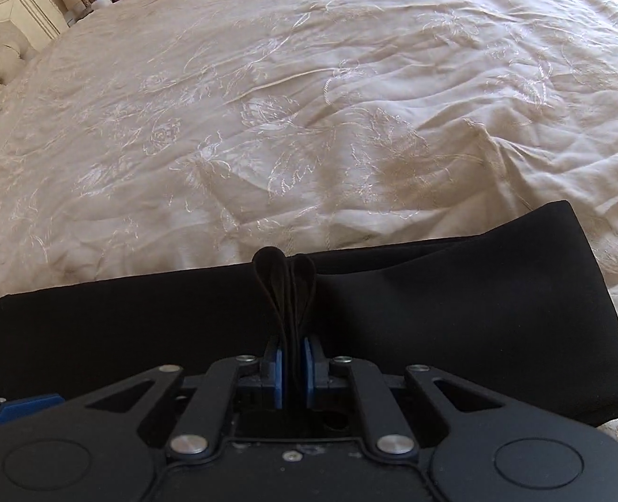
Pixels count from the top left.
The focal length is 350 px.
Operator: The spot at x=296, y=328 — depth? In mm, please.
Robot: Depth: 137 mm.
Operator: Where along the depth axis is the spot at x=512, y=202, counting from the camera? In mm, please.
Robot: Somewhere near 201 mm.
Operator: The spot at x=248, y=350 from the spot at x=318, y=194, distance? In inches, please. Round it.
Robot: Estimated: 5 in.
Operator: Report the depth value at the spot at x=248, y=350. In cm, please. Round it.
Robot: 20 cm from the camera.
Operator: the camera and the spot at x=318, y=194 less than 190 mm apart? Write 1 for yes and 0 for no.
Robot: 0
